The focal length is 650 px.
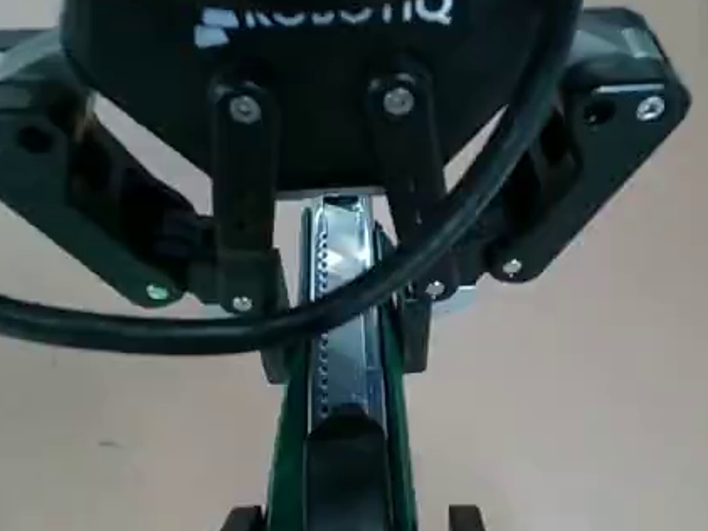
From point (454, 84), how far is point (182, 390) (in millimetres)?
501

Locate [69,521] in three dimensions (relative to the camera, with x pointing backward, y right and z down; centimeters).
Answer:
(-53.9, -23.4, 21.2)

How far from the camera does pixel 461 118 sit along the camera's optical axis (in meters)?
0.11

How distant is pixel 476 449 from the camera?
1.749 feet

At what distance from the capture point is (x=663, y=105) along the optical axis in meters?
0.11

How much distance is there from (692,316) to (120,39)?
0.56m

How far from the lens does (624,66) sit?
0.11 metres

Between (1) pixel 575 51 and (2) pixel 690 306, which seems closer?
(1) pixel 575 51

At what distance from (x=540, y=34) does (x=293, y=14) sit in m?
0.04

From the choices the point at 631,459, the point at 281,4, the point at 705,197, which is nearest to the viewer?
the point at 281,4

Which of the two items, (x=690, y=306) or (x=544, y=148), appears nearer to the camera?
(x=544, y=148)

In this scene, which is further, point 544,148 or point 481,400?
point 481,400

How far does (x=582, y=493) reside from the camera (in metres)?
0.52

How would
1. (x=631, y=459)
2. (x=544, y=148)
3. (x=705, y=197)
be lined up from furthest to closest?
(x=705, y=197) → (x=631, y=459) → (x=544, y=148)

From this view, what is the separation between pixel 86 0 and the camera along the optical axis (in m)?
0.10

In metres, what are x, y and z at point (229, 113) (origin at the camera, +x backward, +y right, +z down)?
(-0.105, -0.019, -0.024)

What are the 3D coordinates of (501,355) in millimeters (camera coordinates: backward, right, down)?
(-551, 128, 78)

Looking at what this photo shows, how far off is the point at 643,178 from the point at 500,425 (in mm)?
261

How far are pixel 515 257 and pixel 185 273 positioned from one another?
0.243 ft

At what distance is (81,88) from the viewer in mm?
117

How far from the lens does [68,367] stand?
1.875 feet

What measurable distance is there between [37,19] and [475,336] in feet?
1.69

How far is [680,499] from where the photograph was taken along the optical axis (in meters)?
0.51
